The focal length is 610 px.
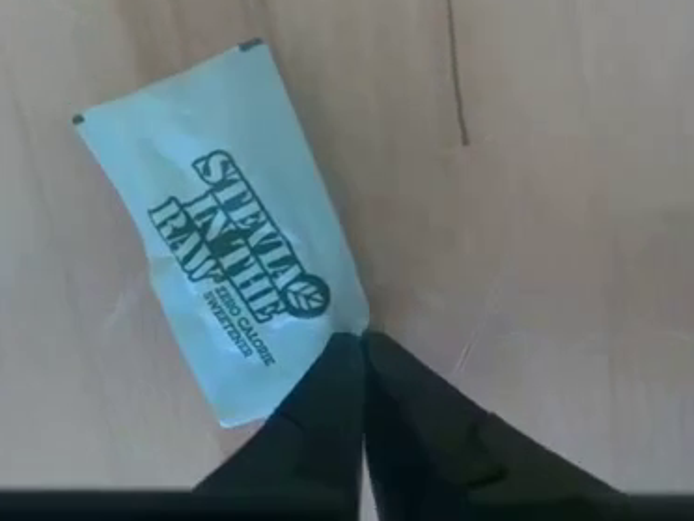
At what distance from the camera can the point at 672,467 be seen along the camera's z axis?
0.11 metres

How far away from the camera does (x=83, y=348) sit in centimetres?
10.1

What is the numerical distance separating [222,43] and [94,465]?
3.09 inches

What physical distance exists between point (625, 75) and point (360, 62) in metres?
0.04

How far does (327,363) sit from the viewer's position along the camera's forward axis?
0.280ft

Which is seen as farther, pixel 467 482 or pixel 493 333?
pixel 493 333

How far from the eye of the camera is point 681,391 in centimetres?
10.4

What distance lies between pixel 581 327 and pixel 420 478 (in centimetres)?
4.2

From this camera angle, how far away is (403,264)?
9.7 centimetres

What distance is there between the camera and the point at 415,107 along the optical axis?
3.50 inches

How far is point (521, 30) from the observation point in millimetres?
86

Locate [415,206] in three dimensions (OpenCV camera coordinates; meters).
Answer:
(0.010, -0.008, 0.094)

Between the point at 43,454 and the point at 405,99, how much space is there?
0.09 meters

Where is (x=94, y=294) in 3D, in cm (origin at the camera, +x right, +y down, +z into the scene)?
(-4.2, 0.6, 9.8)

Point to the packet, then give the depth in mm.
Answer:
[344, 314], 98 mm

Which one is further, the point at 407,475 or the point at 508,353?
the point at 508,353

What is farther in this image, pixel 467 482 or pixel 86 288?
pixel 86 288

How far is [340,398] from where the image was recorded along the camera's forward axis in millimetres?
74
